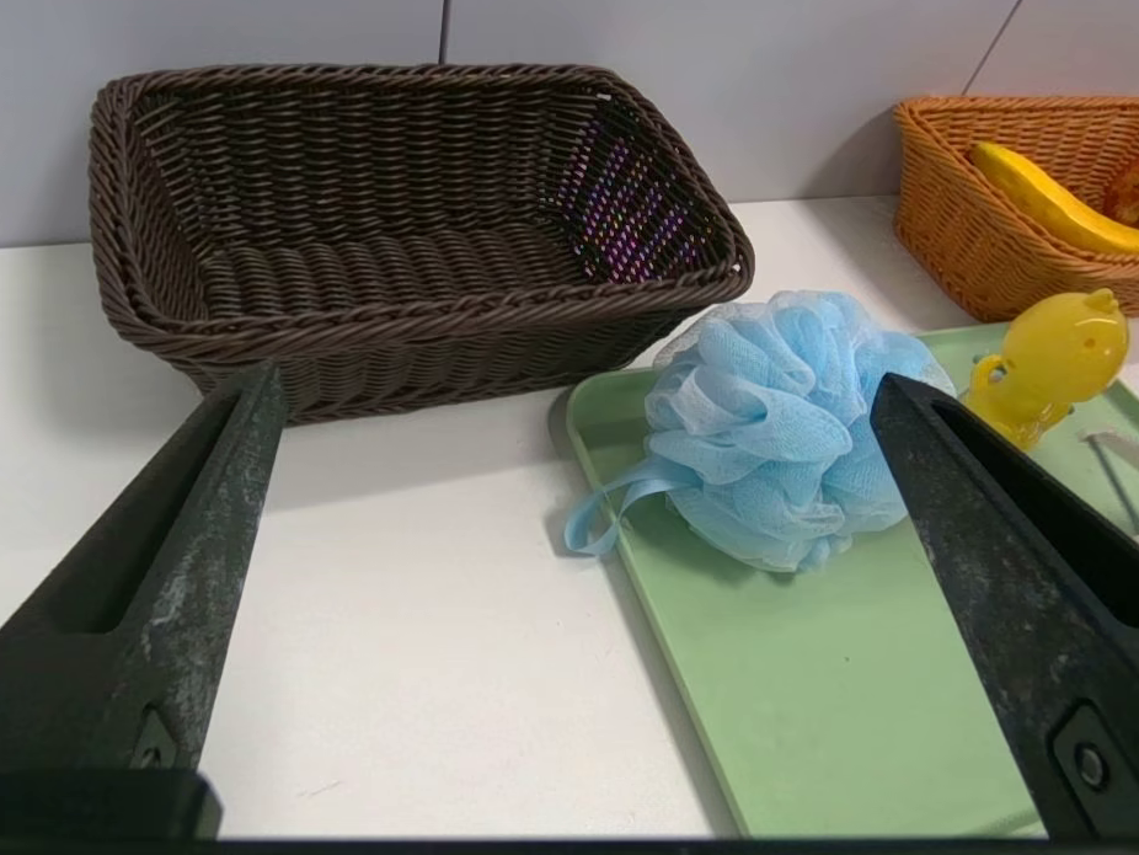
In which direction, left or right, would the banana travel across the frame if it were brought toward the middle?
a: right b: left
b

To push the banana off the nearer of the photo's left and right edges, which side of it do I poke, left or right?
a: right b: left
b

